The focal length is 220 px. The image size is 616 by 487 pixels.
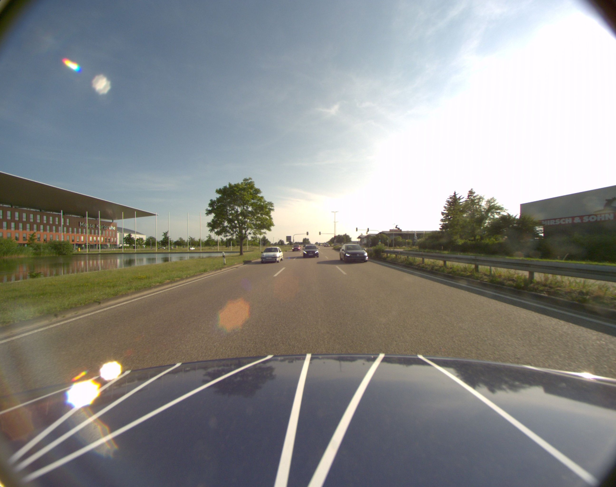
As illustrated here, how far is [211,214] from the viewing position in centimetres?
3611

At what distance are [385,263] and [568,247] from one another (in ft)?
81.4

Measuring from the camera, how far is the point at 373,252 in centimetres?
2173

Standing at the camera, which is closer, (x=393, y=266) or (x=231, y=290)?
(x=231, y=290)

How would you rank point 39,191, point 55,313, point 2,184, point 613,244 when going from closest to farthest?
point 55,313
point 613,244
point 2,184
point 39,191

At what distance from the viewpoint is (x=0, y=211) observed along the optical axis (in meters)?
76.1

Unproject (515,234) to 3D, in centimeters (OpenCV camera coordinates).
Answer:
(2990, -164, 3138)

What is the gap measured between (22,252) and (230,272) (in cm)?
6596

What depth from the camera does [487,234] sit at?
129ft

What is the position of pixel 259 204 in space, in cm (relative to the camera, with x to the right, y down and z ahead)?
(-790, -664, 3453)

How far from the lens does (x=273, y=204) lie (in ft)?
118

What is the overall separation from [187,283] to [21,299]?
17.8 ft

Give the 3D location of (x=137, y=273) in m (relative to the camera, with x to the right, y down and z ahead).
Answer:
(-12.03, 1.95, 15.17)

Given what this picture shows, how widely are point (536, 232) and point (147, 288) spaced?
4340 cm

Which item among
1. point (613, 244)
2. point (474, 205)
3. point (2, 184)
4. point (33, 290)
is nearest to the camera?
point (33, 290)

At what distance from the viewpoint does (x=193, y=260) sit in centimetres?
2556

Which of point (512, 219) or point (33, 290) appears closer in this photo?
point (33, 290)

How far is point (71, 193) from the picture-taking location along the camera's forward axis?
7873cm

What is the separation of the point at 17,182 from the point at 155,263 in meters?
85.1

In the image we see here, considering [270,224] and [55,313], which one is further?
[270,224]

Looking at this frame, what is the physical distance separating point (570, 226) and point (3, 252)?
102298 millimetres

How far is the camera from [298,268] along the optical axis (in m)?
14.9

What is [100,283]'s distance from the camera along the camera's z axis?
10.8m
